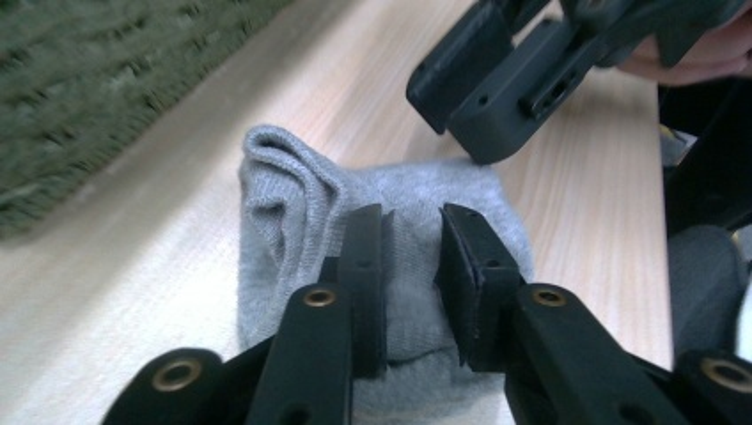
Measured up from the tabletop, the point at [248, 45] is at 0.000 m.
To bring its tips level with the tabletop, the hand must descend 0.019 m.
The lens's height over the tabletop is 0.113 m.
